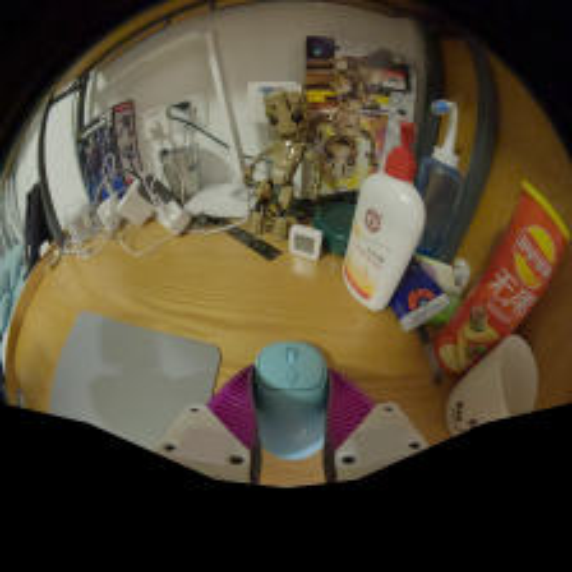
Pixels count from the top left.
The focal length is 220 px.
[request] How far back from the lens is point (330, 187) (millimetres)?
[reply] 384 mm
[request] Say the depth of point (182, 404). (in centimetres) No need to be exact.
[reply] 17 cm
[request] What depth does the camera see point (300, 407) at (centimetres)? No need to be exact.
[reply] 12 cm
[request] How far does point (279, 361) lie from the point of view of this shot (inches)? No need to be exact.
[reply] 6 in
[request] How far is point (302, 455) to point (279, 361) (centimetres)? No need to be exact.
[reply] 9 cm
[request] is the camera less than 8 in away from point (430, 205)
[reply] nope
